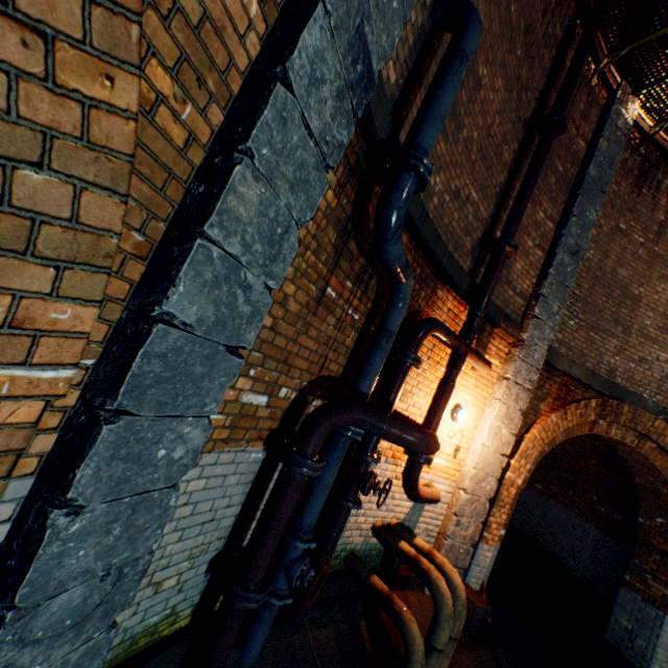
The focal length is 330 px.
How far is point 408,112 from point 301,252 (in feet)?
5.75

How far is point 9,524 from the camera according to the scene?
4.15 feet

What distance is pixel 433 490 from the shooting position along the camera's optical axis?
4.63m

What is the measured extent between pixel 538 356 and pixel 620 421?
2.31 metres

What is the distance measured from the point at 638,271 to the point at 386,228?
6947mm

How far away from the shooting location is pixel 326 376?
3.17 metres

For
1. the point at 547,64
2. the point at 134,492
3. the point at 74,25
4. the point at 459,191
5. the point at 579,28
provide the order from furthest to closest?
the point at 579,28, the point at 547,64, the point at 459,191, the point at 134,492, the point at 74,25

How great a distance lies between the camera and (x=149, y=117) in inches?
46.4

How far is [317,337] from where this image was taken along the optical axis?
2889 mm

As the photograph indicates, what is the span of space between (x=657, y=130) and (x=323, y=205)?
7.92 metres

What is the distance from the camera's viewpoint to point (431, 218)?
153 inches

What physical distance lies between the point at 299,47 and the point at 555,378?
6590mm

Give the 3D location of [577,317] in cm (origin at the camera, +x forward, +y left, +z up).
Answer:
(621, -453, 30)

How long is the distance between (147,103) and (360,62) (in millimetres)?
1288

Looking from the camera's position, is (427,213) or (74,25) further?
(427,213)

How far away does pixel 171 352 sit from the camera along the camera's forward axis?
141cm

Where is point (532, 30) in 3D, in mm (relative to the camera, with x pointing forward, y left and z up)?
(4539, -2702, 4121)

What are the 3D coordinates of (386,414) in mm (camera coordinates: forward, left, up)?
(2654, -419, -643)

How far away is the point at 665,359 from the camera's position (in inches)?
255

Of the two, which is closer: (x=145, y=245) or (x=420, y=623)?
(x=145, y=245)

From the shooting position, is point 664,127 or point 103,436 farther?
point 664,127

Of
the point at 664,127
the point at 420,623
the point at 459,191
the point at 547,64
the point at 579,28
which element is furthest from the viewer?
the point at 664,127

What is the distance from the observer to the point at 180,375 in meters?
1.50
